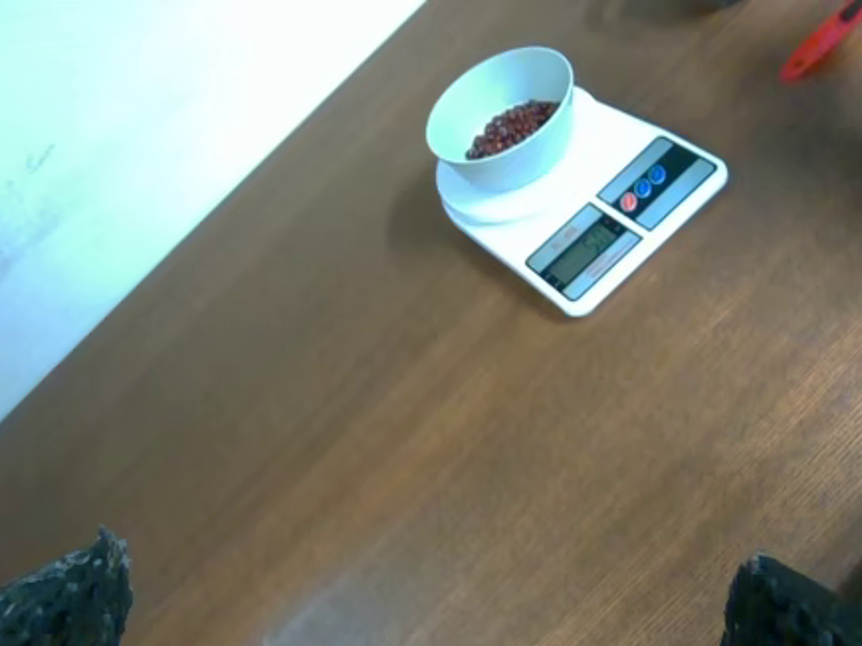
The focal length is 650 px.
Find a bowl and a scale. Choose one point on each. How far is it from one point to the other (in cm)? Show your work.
Bowl: pixel (528, 72), depth ≈ 51.1 cm
Scale: pixel (571, 228), depth ≈ 47.6 cm
Gap in the image plane ≈ 13.5 cm
Depth gap = 51.1 − 47.6 = 3.5 cm
Distance = √(gap in the image plane² + depth gap²) = √(13.5² + 3.5²) = 13.9 cm
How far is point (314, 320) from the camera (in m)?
0.594
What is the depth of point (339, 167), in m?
0.705
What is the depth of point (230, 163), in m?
0.778
